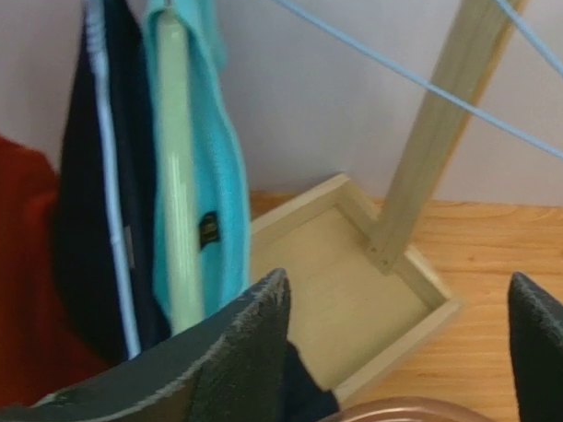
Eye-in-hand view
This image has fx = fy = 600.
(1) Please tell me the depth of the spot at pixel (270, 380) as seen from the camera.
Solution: Somewhere near 13 centimetres.
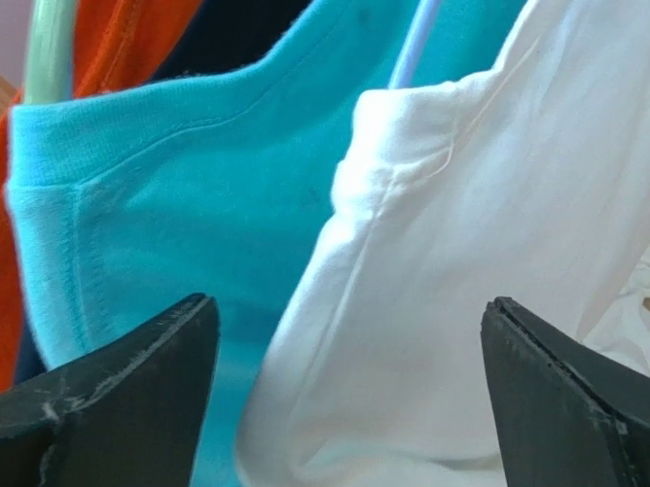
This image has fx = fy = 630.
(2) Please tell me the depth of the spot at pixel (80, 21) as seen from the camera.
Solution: Somewhere near 26 centimetres.
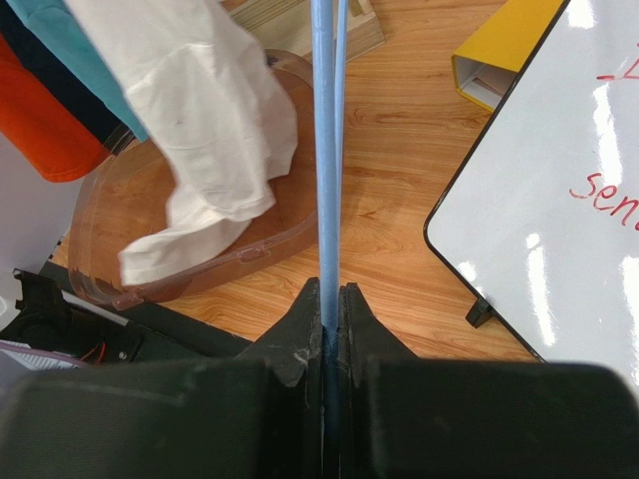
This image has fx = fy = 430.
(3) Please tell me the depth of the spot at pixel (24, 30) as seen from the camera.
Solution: Somewhere near 52 centimetres.
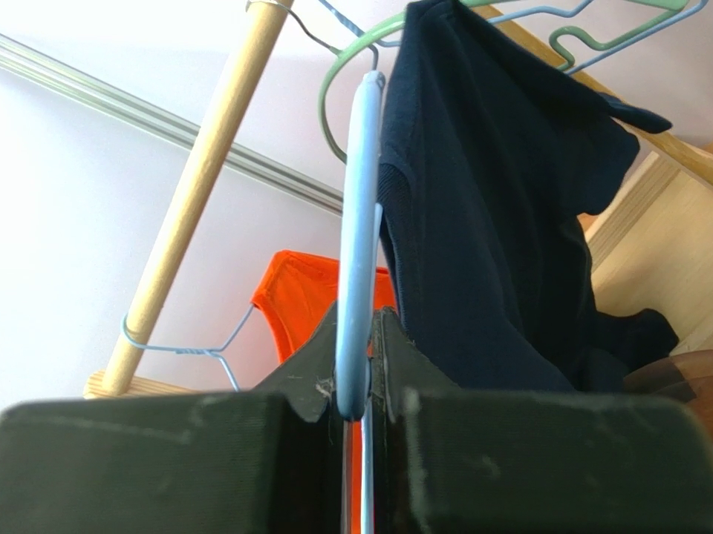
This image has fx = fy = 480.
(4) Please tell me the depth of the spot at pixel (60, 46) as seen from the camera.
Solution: Somewhere near 70 centimetres.
